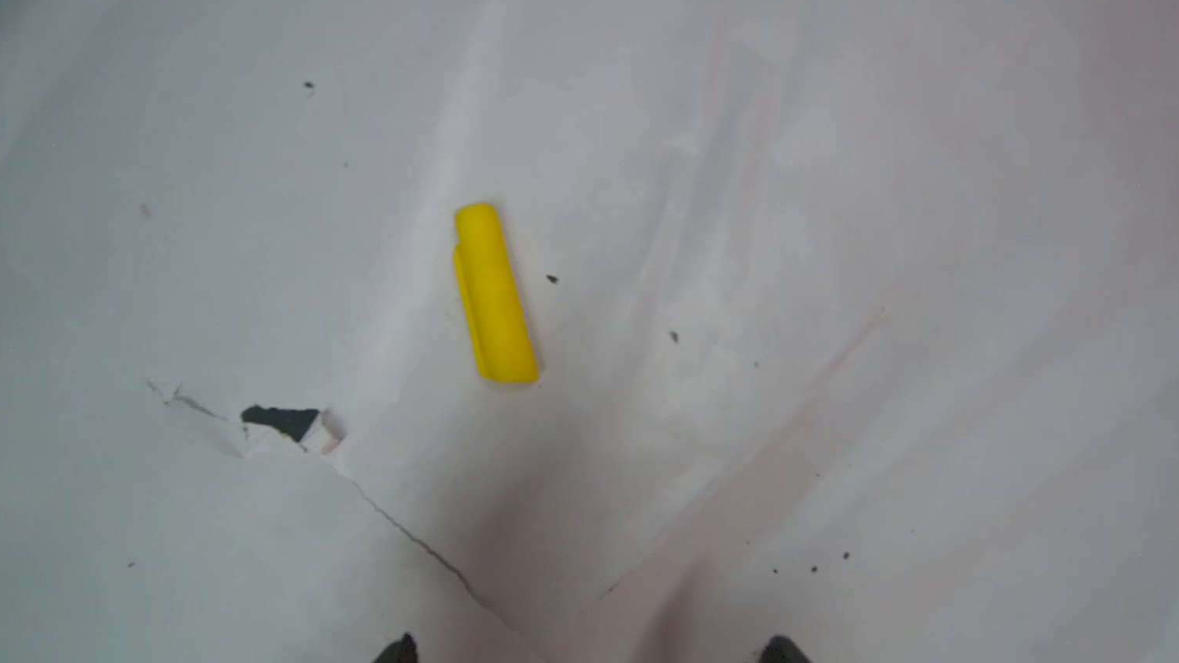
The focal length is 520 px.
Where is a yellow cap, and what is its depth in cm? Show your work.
Location: (484, 274)
Endpoints: (466, 207), (511, 381)
Size in pixels = sqrt((511 - 466)**2 + (381 - 207)**2) = 180 px
Real size ~ 4.2 cm
Distance from the camera = focal length * real size / size in pixels = 520 * 4.2 / 180 = 12.1 cm
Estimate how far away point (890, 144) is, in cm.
14.0
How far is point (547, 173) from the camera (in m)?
0.137
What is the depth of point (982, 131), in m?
0.140
